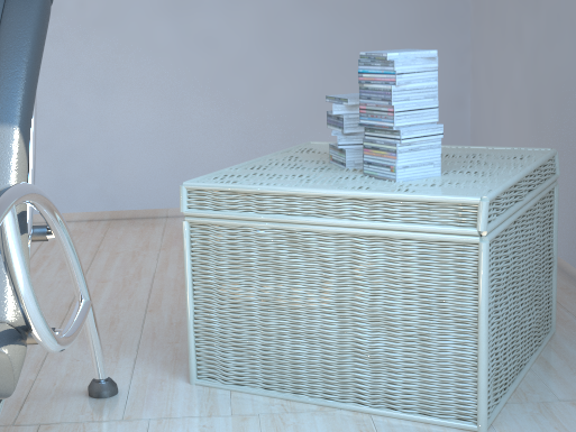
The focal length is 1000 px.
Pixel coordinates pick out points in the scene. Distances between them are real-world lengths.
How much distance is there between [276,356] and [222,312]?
170mm

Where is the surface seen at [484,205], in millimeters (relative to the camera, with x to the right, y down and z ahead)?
(397, -21, 2056)

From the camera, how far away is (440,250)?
6.99ft

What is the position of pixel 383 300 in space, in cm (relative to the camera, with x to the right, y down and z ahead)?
(21, 18, 220)

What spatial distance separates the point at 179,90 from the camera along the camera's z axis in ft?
14.4

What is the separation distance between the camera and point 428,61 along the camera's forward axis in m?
2.29

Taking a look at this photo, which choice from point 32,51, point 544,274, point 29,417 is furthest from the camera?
point 544,274

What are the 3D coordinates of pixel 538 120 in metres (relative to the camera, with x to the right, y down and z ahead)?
(0.88, -0.34, 3.59)

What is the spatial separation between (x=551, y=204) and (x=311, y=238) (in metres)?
0.80

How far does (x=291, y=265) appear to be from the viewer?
2.28 meters

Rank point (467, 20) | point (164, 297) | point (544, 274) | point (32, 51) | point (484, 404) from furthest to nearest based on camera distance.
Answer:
point (467, 20) → point (164, 297) → point (544, 274) → point (484, 404) → point (32, 51)

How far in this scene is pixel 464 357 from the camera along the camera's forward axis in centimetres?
215

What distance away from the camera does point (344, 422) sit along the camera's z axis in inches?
87.8

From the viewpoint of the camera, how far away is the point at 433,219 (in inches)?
83.6

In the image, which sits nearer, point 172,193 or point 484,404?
point 484,404

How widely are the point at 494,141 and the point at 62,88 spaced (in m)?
1.88

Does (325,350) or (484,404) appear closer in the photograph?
(484,404)

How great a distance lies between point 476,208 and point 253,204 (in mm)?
520

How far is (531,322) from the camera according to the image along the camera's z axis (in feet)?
8.33

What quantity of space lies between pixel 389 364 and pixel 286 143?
7.75 feet

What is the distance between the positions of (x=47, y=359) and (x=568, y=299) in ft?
5.16

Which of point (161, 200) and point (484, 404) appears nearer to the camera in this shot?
point (484, 404)

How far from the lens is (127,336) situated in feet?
9.37
